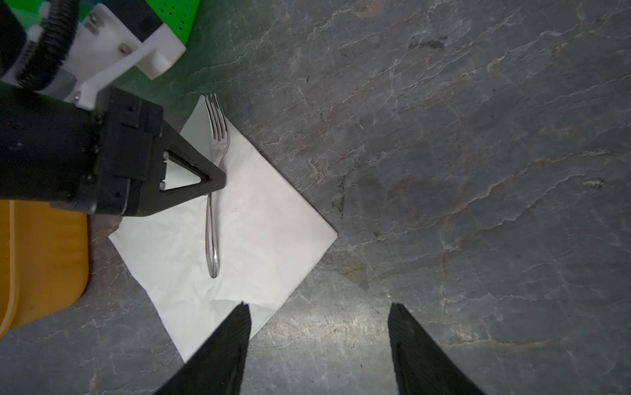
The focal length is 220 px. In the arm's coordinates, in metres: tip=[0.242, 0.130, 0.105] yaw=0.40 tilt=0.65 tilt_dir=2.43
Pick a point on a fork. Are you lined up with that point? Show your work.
Fork: at (212, 222)
Going straight down, the gripper lands at: (351, 267)
Gap right in the picture: about -0.139 m
Gap up in the picture: about 0.034 m
Picture right, in the arm's axes = (cos(yaw), sin(yaw)) = (cos(0.40), sin(0.40)) = (0.921, 0.389)
Picture up, in the arm's axes = (-sin(yaw), cos(yaw)) = (-0.389, 0.921)
Move = gap right * picture right + gap up * picture up = -0.139 * (0.921, 0.389) + 0.034 * (-0.389, 0.921) = (-0.141, -0.023) m
Target = tip + move = (0.242, 0.130) + (-0.141, -0.023) = (0.101, 0.107) m
Length of the move = sqrt((-0.141)^2 + (-0.023)^2) = 0.143 m
Lined up (within 0.02 m)? 0.143 >= 0.02, so no
